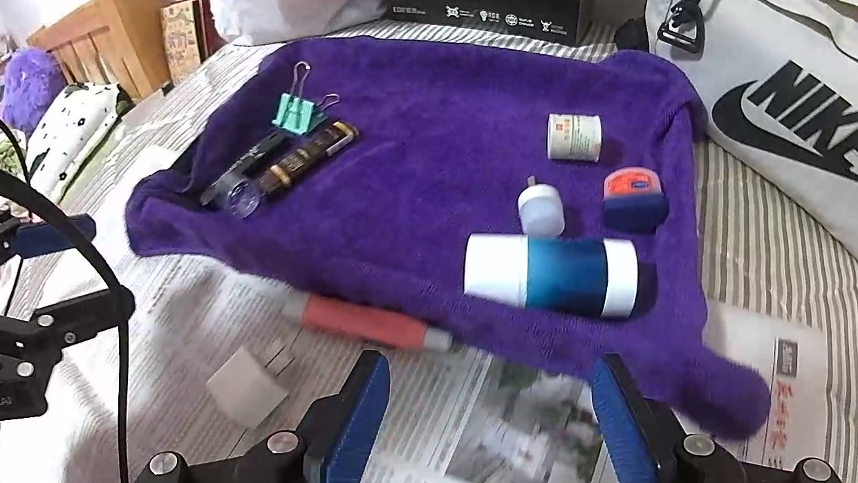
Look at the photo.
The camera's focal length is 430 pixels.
1. If the camera fired its flash, would the teal binder clip catch less of that light than the white-and-blue bottle seen at (x=552, y=272)?
yes
2. In Hebrew reading order, which of the small white bottle seen at (x=542, y=210) or the teal binder clip would be read first?
the small white bottle
3. Suppose you skip the teal binder clip except when it is nearer the camera than the pink tube. Do you skip the teal binder clip?
yes
4. Would tapping the teal binder clip from the left move it closer to the middle of the image?
yes
5. Which direction, left or right as seen in the image, should the pink tube be nudged to get it farther from the small white bottle seen at (x=542, y=210)?
left
6. Comparing closeness to the camera, which of these claims is accurate: the brown-gold lighter is nearer or the white cube seen at (x=248, y=387) is nearer?
the white cube is nearer
